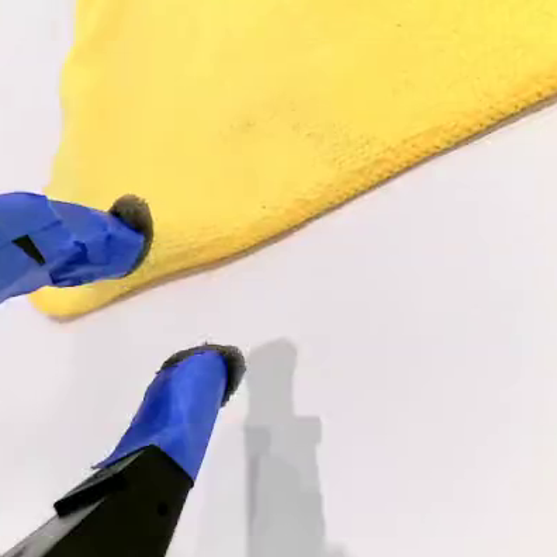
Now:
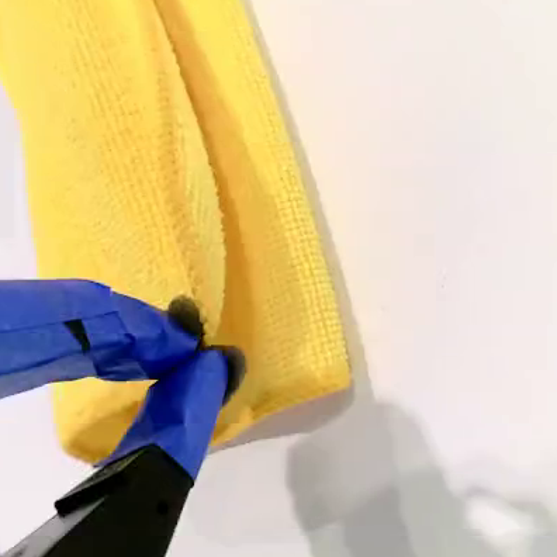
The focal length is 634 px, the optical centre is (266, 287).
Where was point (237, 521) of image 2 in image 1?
[34, 399]
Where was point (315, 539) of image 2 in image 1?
[74, 416]
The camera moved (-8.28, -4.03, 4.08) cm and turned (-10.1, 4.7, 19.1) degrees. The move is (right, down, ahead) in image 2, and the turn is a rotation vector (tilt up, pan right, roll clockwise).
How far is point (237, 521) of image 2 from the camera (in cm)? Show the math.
In image 1: (34, 399)
Lens distortion: small
Corrected for the turn = (34, 399) rotated by (10.1, -4.7, -19.1) degrees = (13, 368)
Parallax in x = 13 - 237 = -224 px
Pixels from centre = 13 - 266 = -253 px
Depth = (focal length * move right - pixels from centre * move ahead) / parallax = (634 * (-8.28) - (-253) * 4.08) / (-224) = (-5249.52 - (-1032.24)) / (-224) = -4217.28 / (-224) = 18.8 cm
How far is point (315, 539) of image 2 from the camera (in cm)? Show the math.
In image 1: (74, 416)
Lens distortion: small
Corrected for the turn = (74, 416) rotated by (10.1, -4.7, -19.1) degrees = (58, 370)
Parallax in x = 58 - 315 = -257 px
Pixels from centre = 58 - 266 = -208 px
Depth = (focal length * move right - pixels from centre * move ahead) / parallax = (634 * (-8.28) - (-208) * 4.08) / (-257) = (-5249.52 - (-848.64)) / (-257) = -4400.88 / (-257) = 17.1 cm
